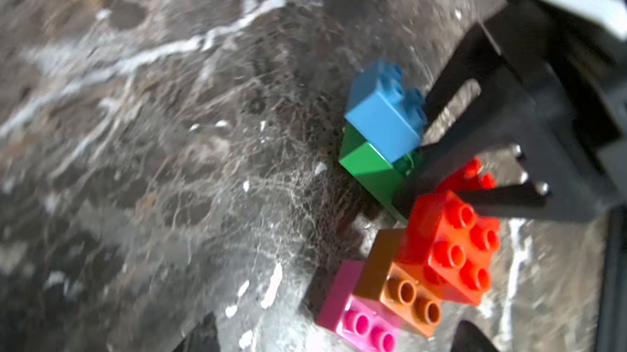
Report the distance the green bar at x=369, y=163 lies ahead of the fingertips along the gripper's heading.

8 centimeters

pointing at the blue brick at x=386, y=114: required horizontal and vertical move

Right 2 centimeters and up 3 centimeters

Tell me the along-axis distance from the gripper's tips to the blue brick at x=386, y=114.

8 centimeters

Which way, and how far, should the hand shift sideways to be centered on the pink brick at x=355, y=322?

Right 1 centimeter

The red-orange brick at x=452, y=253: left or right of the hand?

Right

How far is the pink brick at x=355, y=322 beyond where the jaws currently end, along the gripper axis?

4 centimeters

